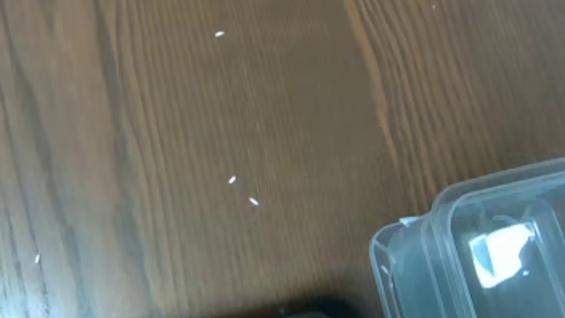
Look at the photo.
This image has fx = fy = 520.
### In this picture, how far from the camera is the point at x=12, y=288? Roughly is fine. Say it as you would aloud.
thirty-one centimetres

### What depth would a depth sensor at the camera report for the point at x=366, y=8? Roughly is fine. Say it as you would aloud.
forty-two centimetres

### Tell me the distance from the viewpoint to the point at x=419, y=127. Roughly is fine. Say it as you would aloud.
forty centimetres

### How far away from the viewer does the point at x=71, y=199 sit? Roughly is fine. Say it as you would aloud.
thirty-three centimetres

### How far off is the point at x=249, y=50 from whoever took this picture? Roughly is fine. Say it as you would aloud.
thirty-nine centimetres

